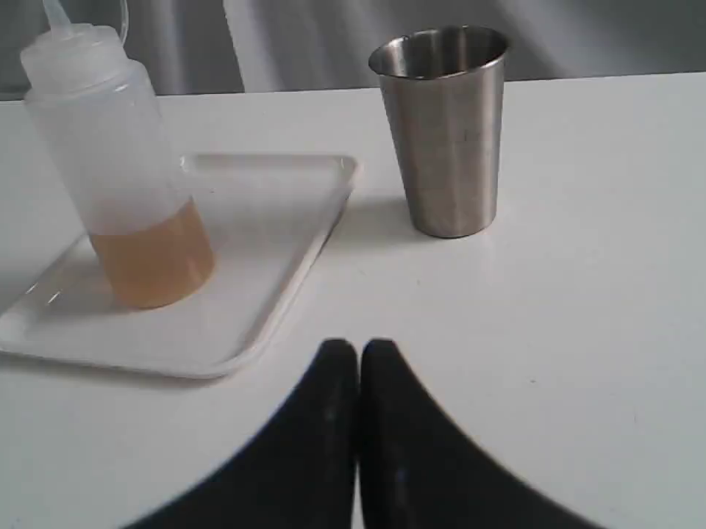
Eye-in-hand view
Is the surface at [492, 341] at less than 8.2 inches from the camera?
No.
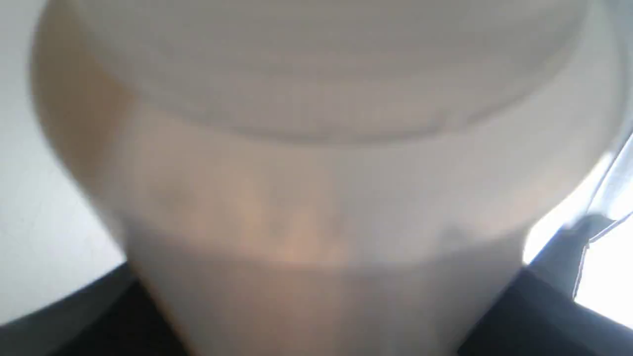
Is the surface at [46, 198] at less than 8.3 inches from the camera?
No.
